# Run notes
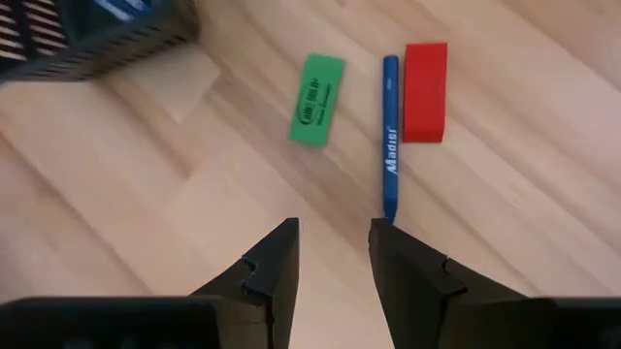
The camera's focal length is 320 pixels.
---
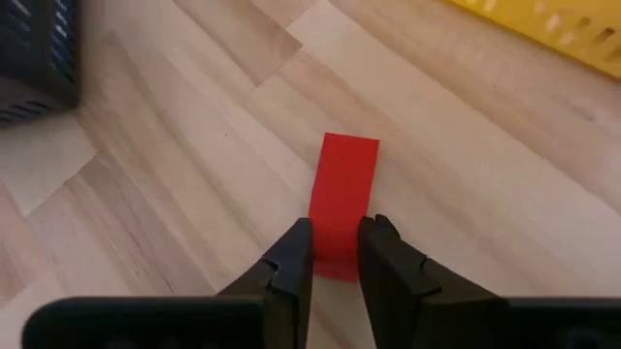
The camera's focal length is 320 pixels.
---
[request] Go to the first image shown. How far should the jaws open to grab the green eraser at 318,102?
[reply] 0.021 m.
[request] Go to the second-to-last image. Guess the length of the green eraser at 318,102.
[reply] 0.049 m.
